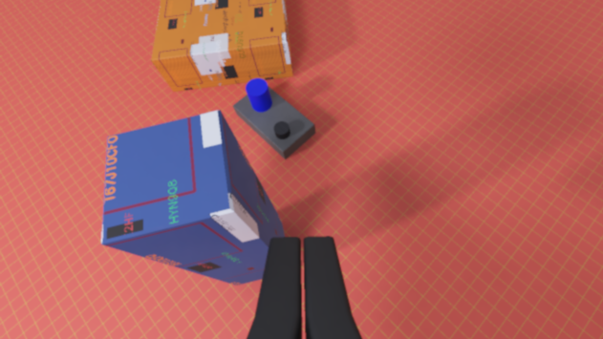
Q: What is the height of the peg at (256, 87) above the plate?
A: 20 mm
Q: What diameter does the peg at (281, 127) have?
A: 11 mm
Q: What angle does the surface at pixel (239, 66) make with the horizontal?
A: 90 degrees
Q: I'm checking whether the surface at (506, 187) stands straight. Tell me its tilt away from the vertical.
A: 90 degrees
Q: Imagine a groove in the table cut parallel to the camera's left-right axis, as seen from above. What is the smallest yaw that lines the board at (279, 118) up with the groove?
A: 46 degrees
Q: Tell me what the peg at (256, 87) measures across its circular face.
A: 16 mm
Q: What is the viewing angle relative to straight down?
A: 25 degrees
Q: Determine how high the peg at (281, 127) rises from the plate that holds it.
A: 7 mm
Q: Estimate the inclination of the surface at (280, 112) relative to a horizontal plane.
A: 0 degrees
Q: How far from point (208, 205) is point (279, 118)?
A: 163 mm
